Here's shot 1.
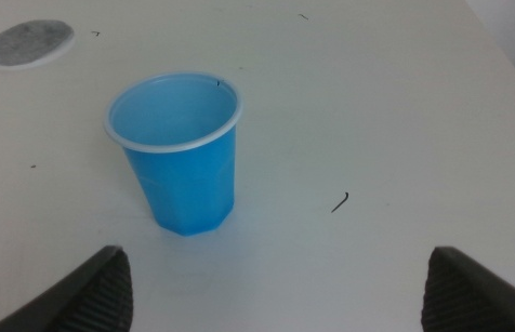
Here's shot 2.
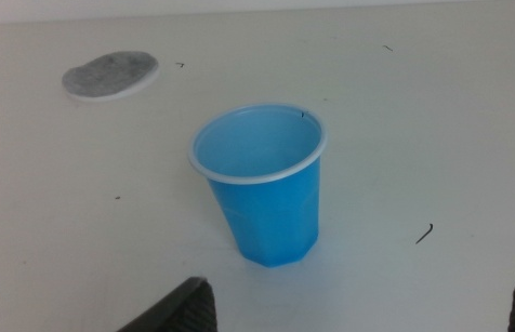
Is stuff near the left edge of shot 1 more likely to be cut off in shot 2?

no

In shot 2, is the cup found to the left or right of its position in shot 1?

right

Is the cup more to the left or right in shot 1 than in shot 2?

left

